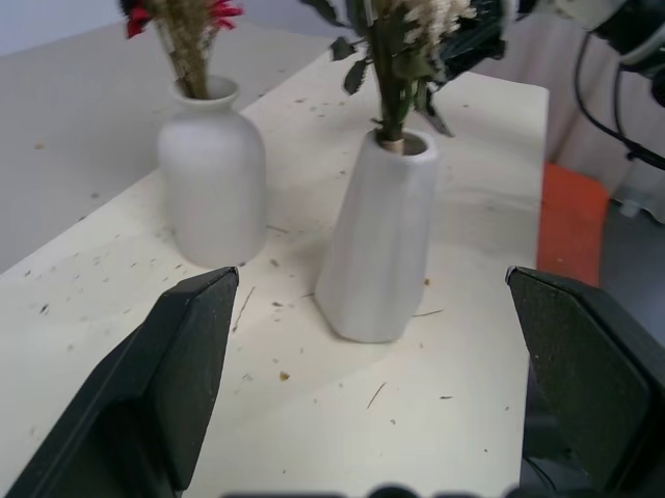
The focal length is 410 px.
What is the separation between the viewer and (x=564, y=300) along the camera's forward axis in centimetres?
7.8

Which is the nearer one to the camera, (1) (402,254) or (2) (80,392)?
(2) (80,392)

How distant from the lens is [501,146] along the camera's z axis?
1.731 ft

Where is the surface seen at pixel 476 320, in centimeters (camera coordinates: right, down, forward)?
(11.0, 5.3, 31.4)

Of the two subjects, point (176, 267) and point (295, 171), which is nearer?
point (176, 267)

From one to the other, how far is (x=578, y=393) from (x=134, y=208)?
0.380 metres

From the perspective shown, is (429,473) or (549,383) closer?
(549,383)

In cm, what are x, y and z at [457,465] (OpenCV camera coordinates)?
(7.3, 12.6, 23.7)

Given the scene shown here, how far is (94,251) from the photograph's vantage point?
1.086 feet

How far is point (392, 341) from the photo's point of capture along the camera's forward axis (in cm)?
29.1

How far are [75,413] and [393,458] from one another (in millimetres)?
216

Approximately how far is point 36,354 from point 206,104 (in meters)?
0.197

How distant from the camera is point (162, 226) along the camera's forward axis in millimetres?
358

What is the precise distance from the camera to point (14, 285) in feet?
0.985

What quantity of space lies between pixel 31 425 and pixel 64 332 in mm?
64

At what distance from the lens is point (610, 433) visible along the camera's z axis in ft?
0.219

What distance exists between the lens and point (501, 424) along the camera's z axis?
257 mm

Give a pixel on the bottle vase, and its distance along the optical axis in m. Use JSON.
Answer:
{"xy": [213, 176], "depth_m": 0.271}
